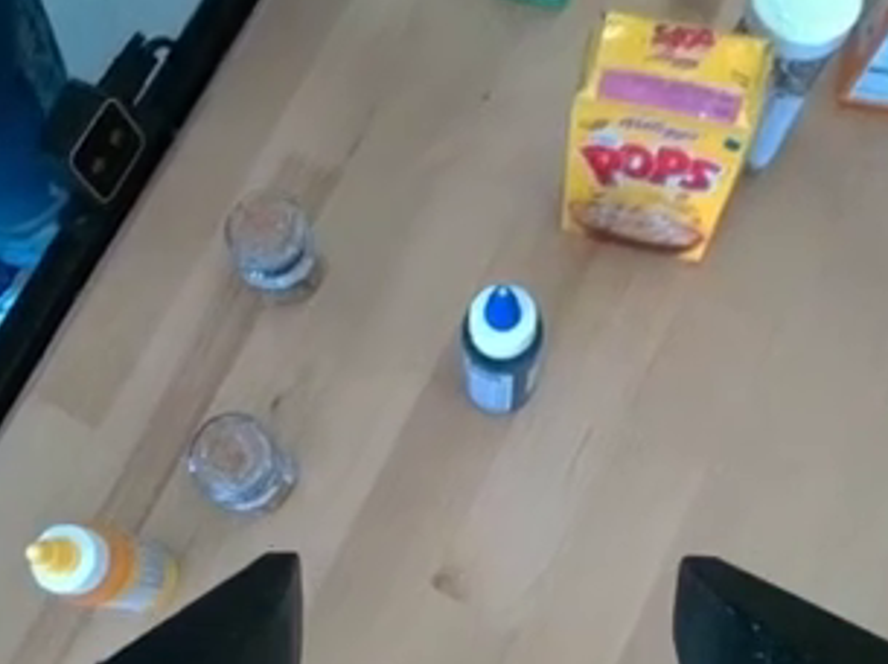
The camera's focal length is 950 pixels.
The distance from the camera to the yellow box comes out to 0.365 m.
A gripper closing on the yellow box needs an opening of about 0.071 m.
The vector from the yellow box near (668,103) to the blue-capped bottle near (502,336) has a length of 0.110 m.
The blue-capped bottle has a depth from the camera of 0.377 m.
